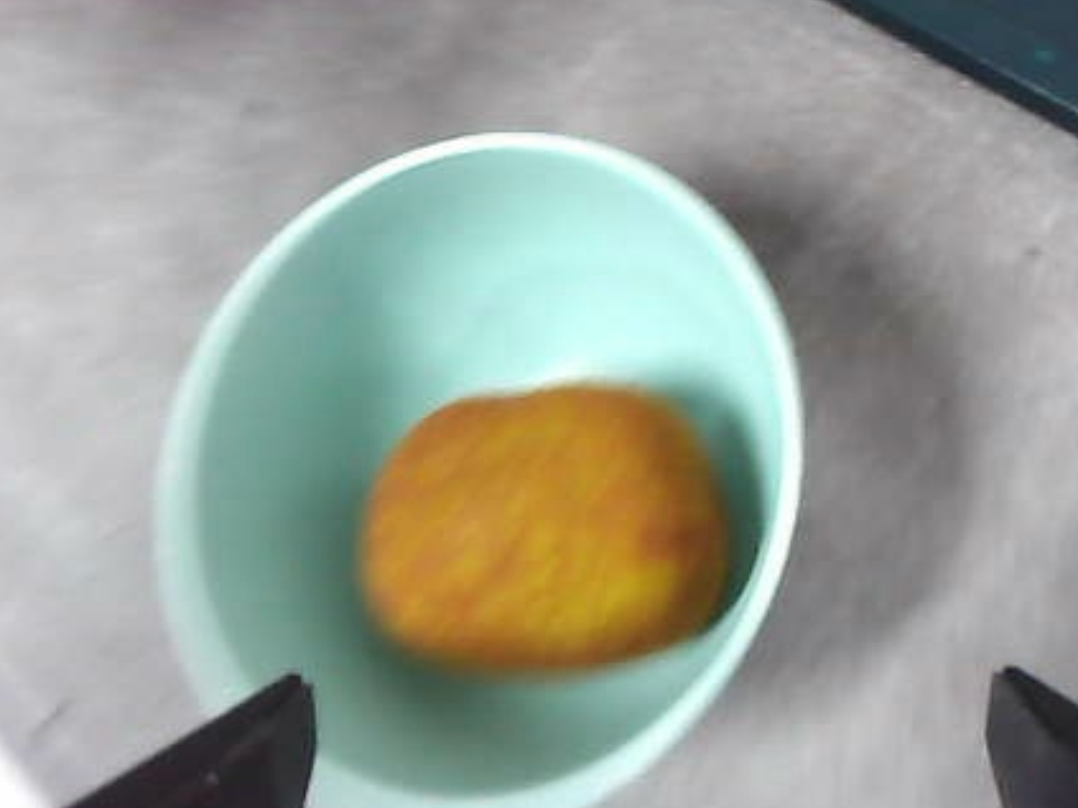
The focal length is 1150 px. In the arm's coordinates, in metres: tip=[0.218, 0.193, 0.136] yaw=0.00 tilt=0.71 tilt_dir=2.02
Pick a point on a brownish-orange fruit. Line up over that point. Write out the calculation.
Brownish-orange fruit: pixel (544, 528)
Spot straight below the gripper: (846, 726)
Error right in the picture ≈ -0.044 m
Error up in the picture ≈ 0.033 m
Picture right, in the arm's axes = (cos(yaw), sin(yaw)) = (cos(0.00), sin(0.00)) = (1.000, 0.000)
Picture up, in the arm's axes = (-sin(yaw), cos(yaw)) = (0.000, 1.000)
Move = error right × picture right + error up × picture up = -0.044 × (1.000, 0.000) + 0.033 × (0.000, 1.000) = (-0.044, 0.033) m
Target = tip + move = (0.218, 0.193) + (-0.044, 0.033) = (0.174, 0.226) m
Distance to move = √((-0.044)² + 0.033²) = 0.055 m
Lined up already (within 0.02 m)? 0.055 ≥ 0.02, so no
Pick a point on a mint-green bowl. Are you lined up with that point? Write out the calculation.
Mint-green bowl: pixel (500, 261)
Spot straight below the gripper: (846, 726)
Error right in the picture ≈ -0.063 m
Error up in the picture ≈ 0.093 m
Picture right, in the arm's axes = (cos(yaw), sin(yaw)) = (cos(0.00), sin(0.00)) = (1.000, 0.000)
Picture up, in the arm's axes = (-sin(yaw), cos(yaw)) = (0.000, 1.000)
Move = error right × picture right + error up × picture up = -0.063 × (1.000, 0.000) + 0.093 × (0.000, 1.000) = (-0.063, 0.093) m
Target = tip + move = (0.218, 0.193) + (-0.063, 0.093) = (0.155, 0.286) m
Distance to move = √((-0.063)² + 0.093²) = 0.112 m
Lined up (within 0.02 m)? 0.112 ≥ 0.02, so no
